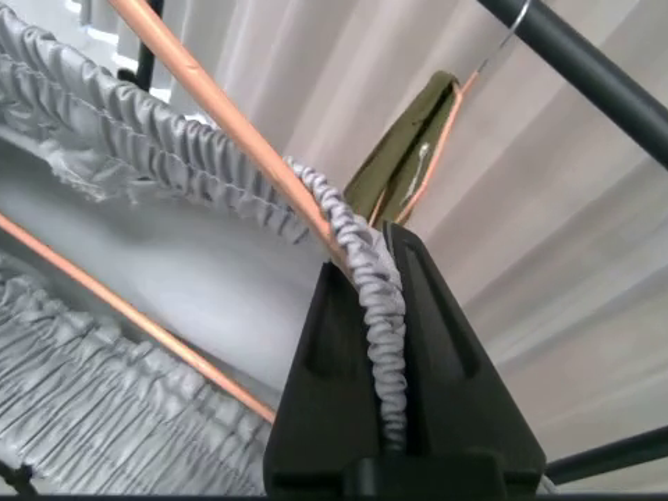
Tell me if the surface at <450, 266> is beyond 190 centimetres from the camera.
no
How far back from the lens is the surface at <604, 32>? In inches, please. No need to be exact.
31 inches
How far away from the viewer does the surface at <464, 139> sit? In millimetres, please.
1042 millimetres
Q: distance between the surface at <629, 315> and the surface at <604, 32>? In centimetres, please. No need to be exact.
57 centimetres
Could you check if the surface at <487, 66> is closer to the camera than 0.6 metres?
no
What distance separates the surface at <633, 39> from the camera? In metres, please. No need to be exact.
0.77 metres
